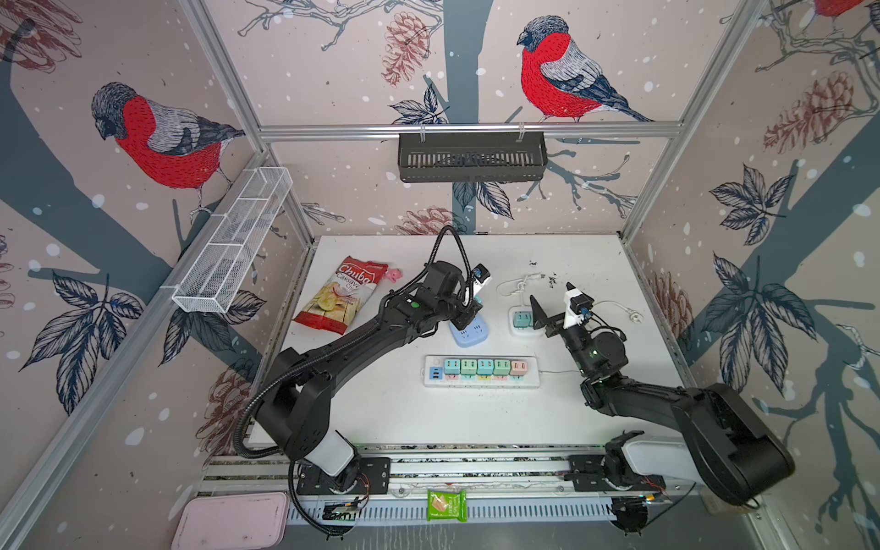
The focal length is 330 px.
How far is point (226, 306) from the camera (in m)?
0.677
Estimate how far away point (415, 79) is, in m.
0.871
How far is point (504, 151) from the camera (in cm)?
96.6
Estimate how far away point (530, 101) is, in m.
0.919
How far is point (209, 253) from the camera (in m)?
0.730
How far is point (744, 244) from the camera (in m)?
0.737
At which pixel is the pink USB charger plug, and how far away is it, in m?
(518, 368), 0.836 m
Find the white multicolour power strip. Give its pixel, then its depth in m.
(475, 372), 0.856 m
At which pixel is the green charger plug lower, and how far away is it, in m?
(502, 367), 0.839 m
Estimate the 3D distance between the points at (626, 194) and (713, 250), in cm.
37.2
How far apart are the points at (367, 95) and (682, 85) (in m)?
0.831
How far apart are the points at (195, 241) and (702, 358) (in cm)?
128.9
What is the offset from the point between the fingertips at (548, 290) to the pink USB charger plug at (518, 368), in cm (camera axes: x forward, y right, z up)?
2.6, -6.9, -19.9
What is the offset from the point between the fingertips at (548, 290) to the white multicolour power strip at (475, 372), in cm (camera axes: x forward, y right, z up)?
4.6, -17.4, -21.4
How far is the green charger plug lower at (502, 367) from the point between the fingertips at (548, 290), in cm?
22.7
